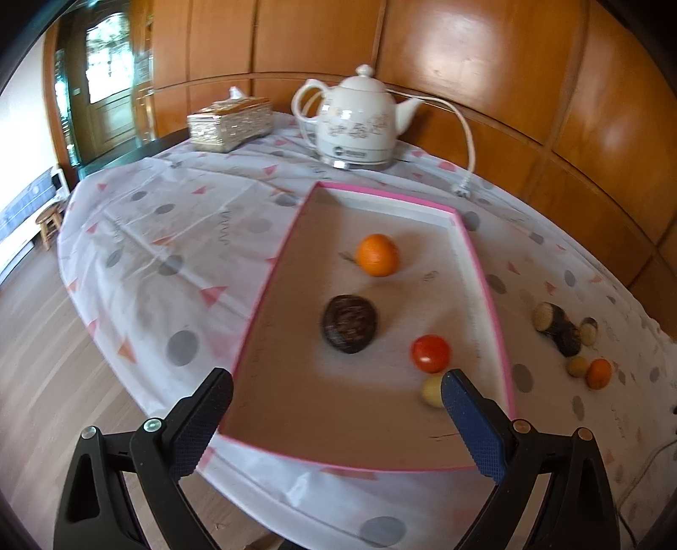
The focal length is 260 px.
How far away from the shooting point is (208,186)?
0.347 meters

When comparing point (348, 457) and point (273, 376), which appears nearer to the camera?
point (348, 457)

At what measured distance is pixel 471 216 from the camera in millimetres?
334

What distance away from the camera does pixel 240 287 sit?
223 millimetres

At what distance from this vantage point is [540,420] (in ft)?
0.533

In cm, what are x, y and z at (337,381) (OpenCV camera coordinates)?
(0.1, 6.0, 17.5)

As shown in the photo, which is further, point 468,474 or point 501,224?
point 501,224

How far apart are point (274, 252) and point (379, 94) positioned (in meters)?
0.336

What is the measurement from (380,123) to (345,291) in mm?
318

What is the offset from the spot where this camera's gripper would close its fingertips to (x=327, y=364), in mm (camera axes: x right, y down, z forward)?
(-6, 15, 53)

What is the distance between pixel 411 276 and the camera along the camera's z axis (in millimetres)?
252

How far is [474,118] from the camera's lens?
0.374 m

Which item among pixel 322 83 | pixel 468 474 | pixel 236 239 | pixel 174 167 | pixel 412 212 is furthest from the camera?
pixel 174 167

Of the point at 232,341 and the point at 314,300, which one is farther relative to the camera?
the point at 314,300

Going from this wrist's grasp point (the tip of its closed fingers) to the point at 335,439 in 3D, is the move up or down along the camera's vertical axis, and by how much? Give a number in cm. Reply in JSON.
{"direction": "down", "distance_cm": 5.8}

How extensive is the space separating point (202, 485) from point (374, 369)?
0.538 ft

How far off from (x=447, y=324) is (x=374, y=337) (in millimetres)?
71

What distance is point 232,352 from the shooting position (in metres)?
0.182

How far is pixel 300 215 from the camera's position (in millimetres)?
262

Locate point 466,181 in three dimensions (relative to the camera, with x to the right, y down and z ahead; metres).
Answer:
(0.219, -0.191, 0.371)

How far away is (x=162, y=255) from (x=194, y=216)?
0.267ft

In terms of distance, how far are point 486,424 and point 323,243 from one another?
0.232 m

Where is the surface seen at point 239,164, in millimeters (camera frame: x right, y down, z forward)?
(-175, -234, 403)

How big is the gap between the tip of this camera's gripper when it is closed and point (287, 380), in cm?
5.9

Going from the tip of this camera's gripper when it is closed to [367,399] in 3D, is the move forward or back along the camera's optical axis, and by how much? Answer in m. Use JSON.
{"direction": "forward", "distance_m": 0.038}

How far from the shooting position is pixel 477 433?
0.235ft

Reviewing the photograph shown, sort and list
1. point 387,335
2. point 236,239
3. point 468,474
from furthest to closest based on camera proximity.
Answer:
point 236,239
point 387,335
point 468,474
